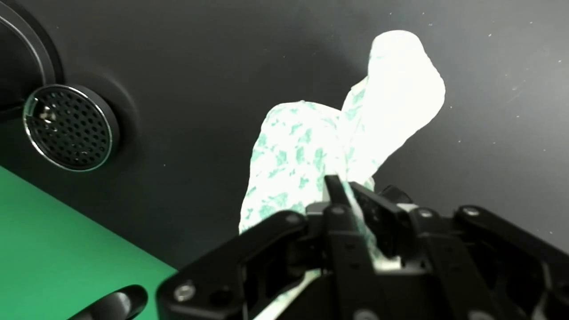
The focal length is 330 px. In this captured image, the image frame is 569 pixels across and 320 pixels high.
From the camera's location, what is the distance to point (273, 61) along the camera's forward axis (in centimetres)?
31.5

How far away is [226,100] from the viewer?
1.096 feet

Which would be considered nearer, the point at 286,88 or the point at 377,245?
the point at 377,245

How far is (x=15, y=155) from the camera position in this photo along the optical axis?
380mm

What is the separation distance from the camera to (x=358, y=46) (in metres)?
0.305

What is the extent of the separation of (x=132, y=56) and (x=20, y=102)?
11.3 cm

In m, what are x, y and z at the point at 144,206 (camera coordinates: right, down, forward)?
(-0.172, 0.055, 0.396)

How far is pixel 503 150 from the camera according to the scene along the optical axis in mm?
335

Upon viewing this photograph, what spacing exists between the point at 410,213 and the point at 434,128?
239 millimetres

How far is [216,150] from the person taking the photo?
358 millimetres

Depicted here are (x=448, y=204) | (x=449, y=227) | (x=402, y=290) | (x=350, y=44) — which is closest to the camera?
(x=402, y=290)

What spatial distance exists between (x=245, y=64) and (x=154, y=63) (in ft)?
0.300

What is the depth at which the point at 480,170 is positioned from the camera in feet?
1.133

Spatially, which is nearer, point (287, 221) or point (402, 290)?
point (402, 290)

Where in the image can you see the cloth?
[289,156]

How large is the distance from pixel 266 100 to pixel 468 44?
19.4cm

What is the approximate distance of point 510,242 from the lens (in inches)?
4.19

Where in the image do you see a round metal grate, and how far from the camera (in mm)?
(71,129), 333 mm

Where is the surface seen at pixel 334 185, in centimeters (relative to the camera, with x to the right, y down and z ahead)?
(2.3, 1.1, 15.4)
